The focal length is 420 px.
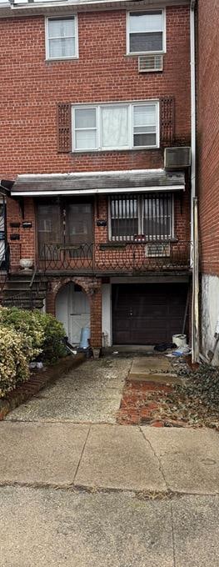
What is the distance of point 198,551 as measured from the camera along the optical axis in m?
2.59

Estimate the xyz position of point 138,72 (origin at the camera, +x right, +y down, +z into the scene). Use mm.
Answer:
(800, -5772, 11425)

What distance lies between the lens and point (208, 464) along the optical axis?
370 cm

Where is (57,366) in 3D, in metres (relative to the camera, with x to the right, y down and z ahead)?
(-0.93, 1.48, 7.46)

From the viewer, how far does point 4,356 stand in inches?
204

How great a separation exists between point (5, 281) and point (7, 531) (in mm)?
9050

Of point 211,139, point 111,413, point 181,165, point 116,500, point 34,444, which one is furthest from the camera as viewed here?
point 181,165

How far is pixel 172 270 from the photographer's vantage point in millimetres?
10880

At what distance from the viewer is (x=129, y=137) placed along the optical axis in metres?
11.7

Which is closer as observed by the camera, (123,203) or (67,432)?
(67,432)

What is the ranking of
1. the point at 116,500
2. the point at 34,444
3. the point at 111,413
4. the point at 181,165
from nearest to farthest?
the point at 116,500, the point at 34,444, the point at 111,413, the point at 181,165

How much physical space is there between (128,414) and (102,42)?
10392 millimetres

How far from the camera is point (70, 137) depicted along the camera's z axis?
11.7m

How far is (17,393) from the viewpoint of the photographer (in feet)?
17.9

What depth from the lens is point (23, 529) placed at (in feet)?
9.33

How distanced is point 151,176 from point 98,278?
3.07 m

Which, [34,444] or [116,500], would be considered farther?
[34,444]

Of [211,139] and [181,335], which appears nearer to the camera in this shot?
[211,139]

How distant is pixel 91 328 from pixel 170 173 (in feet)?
15.5

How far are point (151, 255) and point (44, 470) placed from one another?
8.43 meters

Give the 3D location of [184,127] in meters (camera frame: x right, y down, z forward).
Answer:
(2.03, -4.21, 11.30)

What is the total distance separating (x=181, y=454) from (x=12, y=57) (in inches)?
459

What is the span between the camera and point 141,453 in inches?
154
